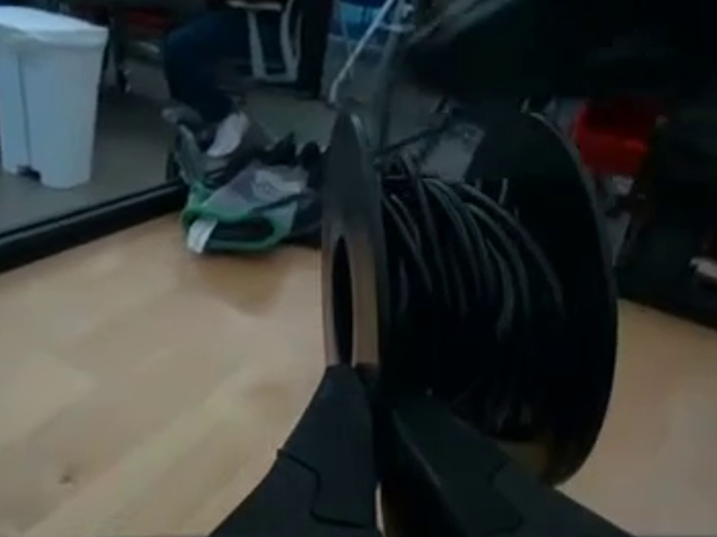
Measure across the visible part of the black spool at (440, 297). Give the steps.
Real size ≈ 5.7 cm
Opposite edges: (324, 297), (615, 297)
Apparent size = 615 - 324 = 291 px
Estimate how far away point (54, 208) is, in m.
2.552
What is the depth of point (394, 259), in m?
0.112
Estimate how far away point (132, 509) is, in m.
0.259
